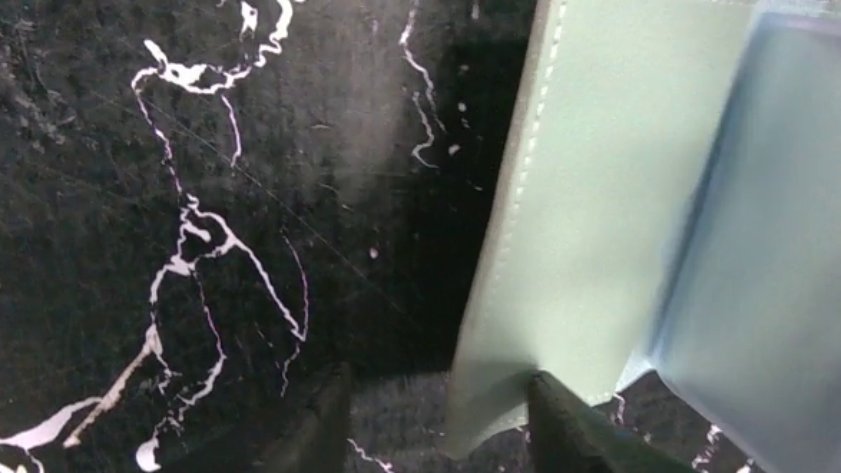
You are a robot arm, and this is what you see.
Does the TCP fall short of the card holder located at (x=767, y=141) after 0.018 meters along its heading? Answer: Yes.
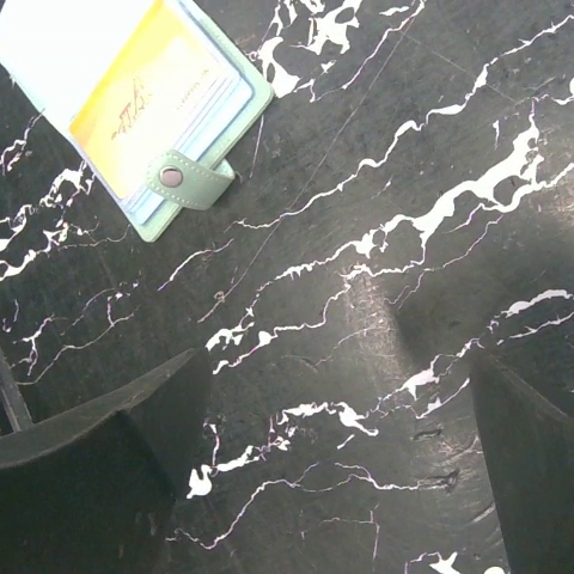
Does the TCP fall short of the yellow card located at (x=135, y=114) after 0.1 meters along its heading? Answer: Yes.
